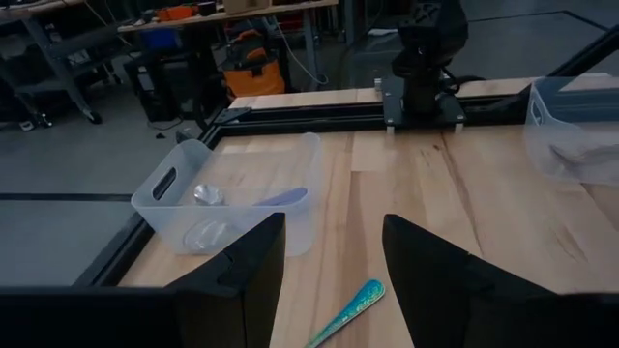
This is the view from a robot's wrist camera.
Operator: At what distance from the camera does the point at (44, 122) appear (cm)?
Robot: 318.6 cm.
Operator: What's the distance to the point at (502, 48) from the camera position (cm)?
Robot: 302.8 cm from the camera.
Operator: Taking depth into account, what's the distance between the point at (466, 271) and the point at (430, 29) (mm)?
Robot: approx 434 mm
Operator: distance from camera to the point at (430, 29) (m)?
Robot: 0.419 m, roughly.
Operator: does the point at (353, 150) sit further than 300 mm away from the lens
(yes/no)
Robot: yes
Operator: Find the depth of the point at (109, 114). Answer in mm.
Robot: Depth: 3211 mm.
